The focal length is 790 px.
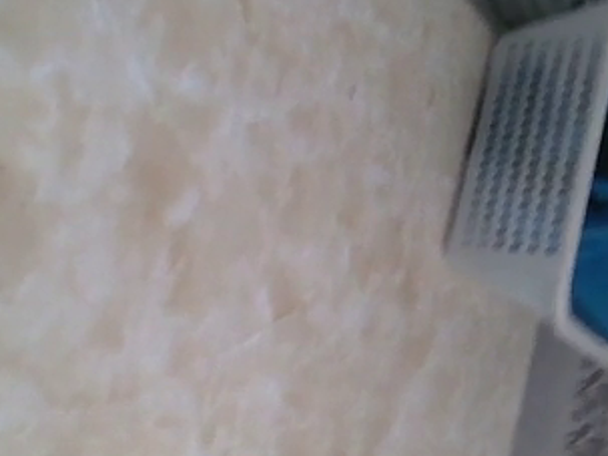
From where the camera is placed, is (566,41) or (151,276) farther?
(566,41)

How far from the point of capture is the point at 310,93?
44.0 centimetres

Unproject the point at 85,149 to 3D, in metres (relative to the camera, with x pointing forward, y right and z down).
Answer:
(0.311, -0.087, -0.031)

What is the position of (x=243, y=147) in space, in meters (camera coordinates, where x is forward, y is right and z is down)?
(0.397, -0.031, -0.040)

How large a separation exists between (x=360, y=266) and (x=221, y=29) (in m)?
0.200

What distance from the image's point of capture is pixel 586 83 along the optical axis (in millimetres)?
579

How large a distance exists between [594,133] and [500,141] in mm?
78

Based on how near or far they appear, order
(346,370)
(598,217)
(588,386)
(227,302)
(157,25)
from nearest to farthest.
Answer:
(157,25), (227,302), (346,370), (598,217), (588,386)

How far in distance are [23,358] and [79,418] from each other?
44 mm

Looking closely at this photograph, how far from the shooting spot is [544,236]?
1.877ft

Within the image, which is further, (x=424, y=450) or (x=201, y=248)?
(x=424, y=450)

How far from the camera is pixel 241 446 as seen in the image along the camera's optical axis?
42.8 centimetres

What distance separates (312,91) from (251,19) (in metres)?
0.066

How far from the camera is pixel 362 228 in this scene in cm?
51.0

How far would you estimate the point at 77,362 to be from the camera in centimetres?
32.2

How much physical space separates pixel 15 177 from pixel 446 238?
406 millimetres

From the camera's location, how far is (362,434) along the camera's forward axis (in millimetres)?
549

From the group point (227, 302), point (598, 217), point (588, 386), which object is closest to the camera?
point (227, 302)

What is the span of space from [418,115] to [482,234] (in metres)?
0.117

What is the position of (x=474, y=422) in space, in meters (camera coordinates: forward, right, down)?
(0.737, 0.157, 0.180)

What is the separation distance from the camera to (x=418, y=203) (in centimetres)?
57.5

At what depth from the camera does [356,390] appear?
0.534m

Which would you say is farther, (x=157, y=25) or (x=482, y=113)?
(x=482, y=113)
